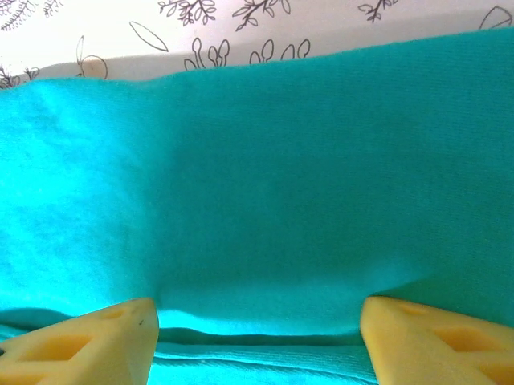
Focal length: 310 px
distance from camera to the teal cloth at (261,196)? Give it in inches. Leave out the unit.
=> 3.4
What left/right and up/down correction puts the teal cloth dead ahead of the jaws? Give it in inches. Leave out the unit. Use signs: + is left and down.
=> [+0.0, -1.4]
